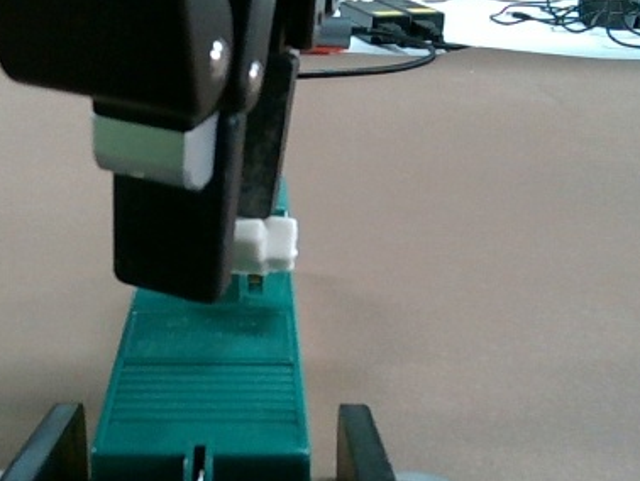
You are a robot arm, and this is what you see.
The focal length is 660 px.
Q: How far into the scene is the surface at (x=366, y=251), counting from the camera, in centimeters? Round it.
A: About 27 centimeters from the camera.
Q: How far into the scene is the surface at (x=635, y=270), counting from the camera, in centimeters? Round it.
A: About 26 centimeters from the camera.
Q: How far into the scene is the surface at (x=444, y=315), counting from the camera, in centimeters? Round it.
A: About 23 centimeters from the camera.
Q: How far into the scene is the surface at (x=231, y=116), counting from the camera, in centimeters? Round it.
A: About 11 centimeters from the camera.
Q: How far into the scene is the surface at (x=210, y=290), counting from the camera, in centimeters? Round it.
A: About 13 centimeters from the camera.
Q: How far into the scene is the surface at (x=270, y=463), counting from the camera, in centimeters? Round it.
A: About 13 centimeters from the camera.
